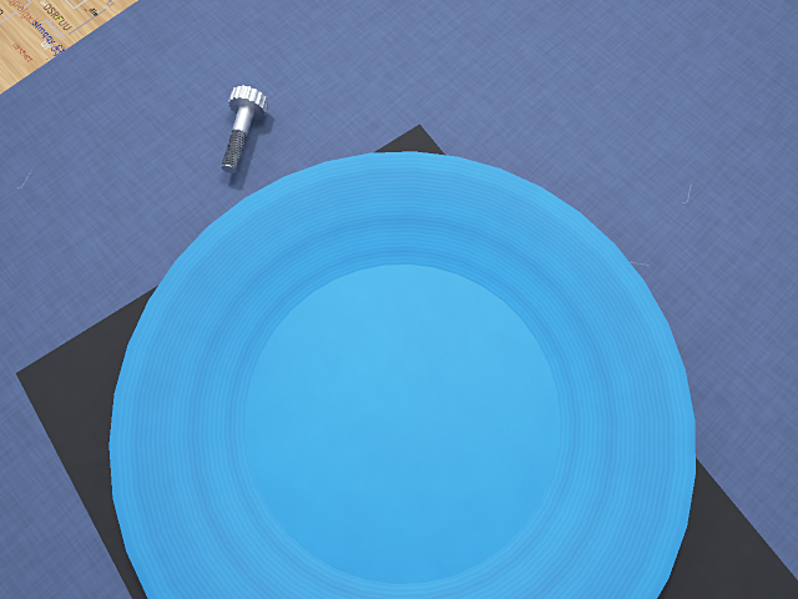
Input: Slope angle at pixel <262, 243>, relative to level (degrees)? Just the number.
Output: 19
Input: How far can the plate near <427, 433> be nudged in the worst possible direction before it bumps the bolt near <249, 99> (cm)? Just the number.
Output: 2.5
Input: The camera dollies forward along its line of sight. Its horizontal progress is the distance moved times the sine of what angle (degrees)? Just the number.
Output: 17
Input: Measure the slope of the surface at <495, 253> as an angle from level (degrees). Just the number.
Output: 18
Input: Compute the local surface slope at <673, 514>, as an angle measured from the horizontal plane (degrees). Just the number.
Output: 18
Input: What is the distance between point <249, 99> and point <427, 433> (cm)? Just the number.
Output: 18.4
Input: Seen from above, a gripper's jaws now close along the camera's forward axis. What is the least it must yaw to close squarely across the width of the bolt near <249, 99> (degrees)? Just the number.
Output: 80
